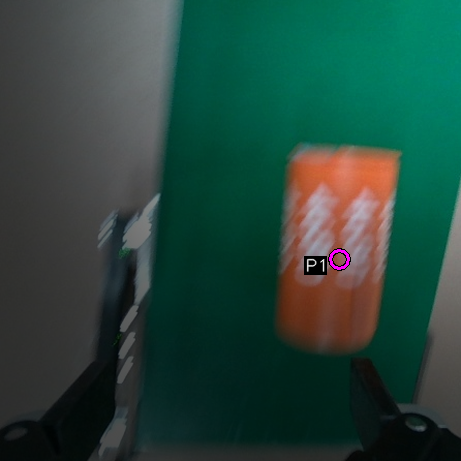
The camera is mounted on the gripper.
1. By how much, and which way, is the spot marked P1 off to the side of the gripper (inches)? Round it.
Right by 2 in.
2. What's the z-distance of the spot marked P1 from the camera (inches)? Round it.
~7 in.
